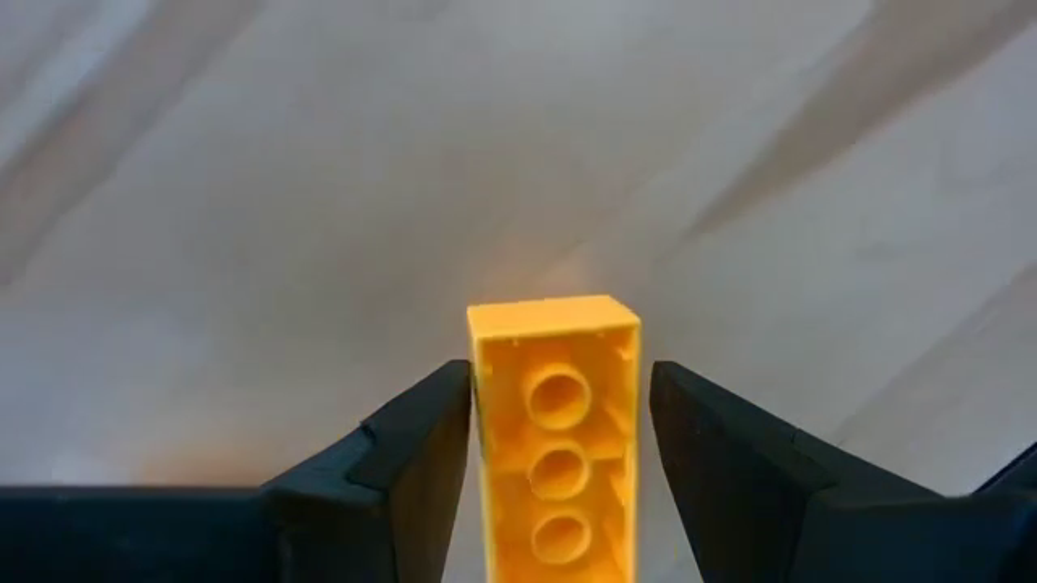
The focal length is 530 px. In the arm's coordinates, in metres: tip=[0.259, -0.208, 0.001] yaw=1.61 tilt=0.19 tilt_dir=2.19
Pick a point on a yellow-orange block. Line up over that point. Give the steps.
Yellow-orange block: pixel (553, 441)
Where the gripper would land: (570, 388)
Offset right in the image ≈ -0.006 m
Offset up in the image ≈ -0.006 m
Image right, in the arm's axes = (cos(yaw), sin(yaw)) = (cos(1.61), sin(1.61)) = (-0.039, 0.999)
Image up, in the arm's axes = (-sin(yaw), cos(yaw)) = (-0.999, -0.039)
Move = offset right × image right + offset up × image up = -0.006 × (-0.039, 0.999) + (-0.006) × (-0.999, -0.039) = (0.006, -0.006) m
New position = tip + move = (0.259, -0.208) + (0.006, -0.006) = (0.265, -0.214) m
Length of the move = √(0.006² + (-0.006)²) = 0.008 m
Lined up before moving (within 0.02 m)? 0.008 < 0.02, so yes
